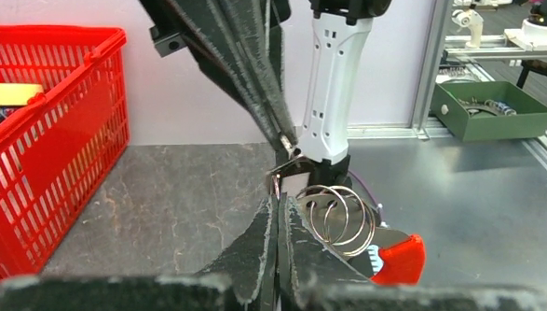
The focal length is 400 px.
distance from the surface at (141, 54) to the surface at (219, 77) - 0.66m
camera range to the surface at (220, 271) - 0.08m
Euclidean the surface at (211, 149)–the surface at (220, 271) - 0.79m
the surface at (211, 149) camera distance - 0.86m
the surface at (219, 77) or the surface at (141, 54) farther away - The surface at (141, 54)
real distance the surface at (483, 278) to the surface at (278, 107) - 0.53m
